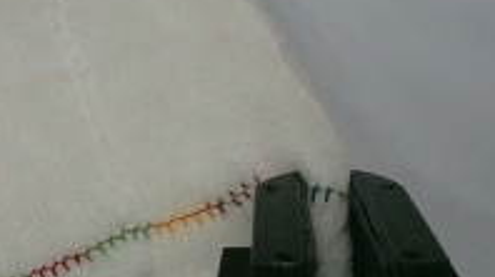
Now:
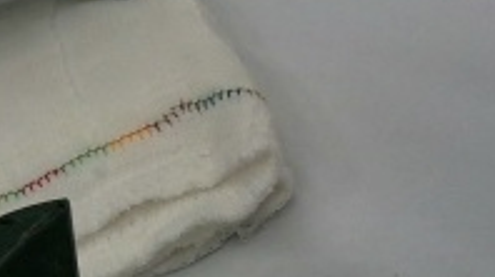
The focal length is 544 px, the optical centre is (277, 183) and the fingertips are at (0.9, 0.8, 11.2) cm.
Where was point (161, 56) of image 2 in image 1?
[225, 97]
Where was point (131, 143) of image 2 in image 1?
[185, 229]
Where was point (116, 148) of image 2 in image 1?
[163, 233]
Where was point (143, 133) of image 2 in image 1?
[202, 216]
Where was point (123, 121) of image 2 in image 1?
[173, 193]
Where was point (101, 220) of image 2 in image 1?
out of view
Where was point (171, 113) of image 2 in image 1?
[241, 192]
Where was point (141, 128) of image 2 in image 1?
[199, 209]
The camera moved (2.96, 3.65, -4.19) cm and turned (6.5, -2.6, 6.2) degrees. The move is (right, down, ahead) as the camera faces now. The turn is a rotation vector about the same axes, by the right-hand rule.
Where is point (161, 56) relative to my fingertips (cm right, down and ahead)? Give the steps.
Match in image 1: (225, 97)
Lens distortion: small
Without the rotation = (225, 97) rotated by (-6.5, 2.6, -6.2) degrees = (245, 164)
Parallax in y = 164 - 56 = 108 px
Pixels from centre = 164 - 183 = -19 px
Depth = (focal length · move down - pixels from centre · move ahead) / parallax = (544 · 3.65 - (-19) · (-4.19)) / 108 = (1985.6 - 79.61) / 108 = 1905.99 / 108 = 17.6 cm
Right of the camera = (x - centre x) · depth / focal length = (161 - 277) · 17.6 / 544 = -3.8 cm
Down from the camera = (y - centre y) · depth / focal length = (56 - 183) · 17.6 / 544 = -4.1 cm
From the fingertips = (right, down, depth) - fingertips = (-3.8, -4.1, 17.6) - (0.9, 0.8, 11.2) = (-4.7, -4.9, 6.4) cm
Between the fingers? no
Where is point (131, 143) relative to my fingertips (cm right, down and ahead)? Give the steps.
Match in image 1: (185, 229)
Lens distortion: small
Without the rotation = (185, 229) rotated by (-6.5, 2.6, -6.2) degrees = (218, 300)
Parallax in y = 300 - 143 = 157 px
Pixels from centre = 300 - 183 = 117 px
Depth = (focal length · move down - pixels from centre · move ahead) / parallax = (544 · 3.65 - 117 · (-4.19)) / 157 = (1985.6 - (-490.23)) / 157 = 2475.83 / 157 = 15.8 cm
Right of the camera = (x - centre x) · depth / focal length = (131 - 277) · 15.8 / 544 = -4.2 cm
Down from the camera = (y - centre y) · depth / focal length = (143 - 183) · 15.8 / 544 = -1.2 cm
From the fingertips = (right, down, depth) - fingertips = (-4.2, -1.2, 15.8) - (0.9, 0.8, 11.2) = (-5.1, -2.0, 4.6) cm
Between the fingers? no
